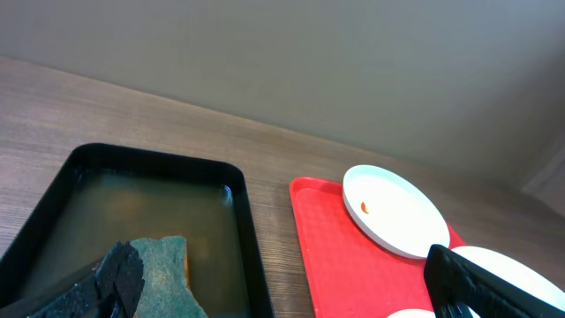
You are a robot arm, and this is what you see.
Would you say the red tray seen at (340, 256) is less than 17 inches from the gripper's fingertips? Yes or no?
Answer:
yes
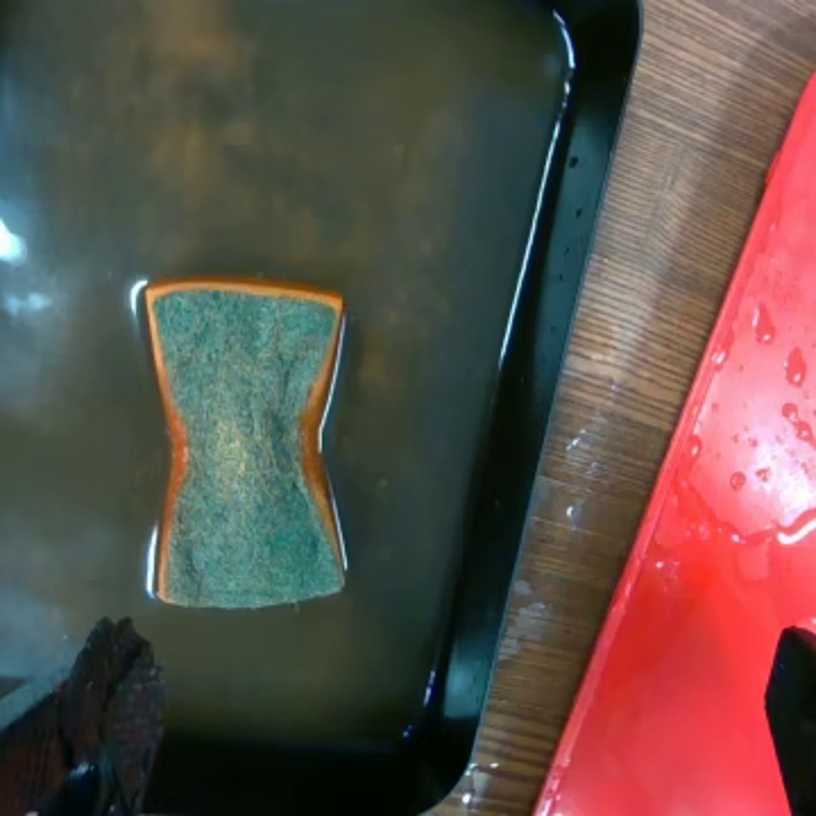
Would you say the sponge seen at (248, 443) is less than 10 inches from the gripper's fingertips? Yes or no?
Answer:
yes
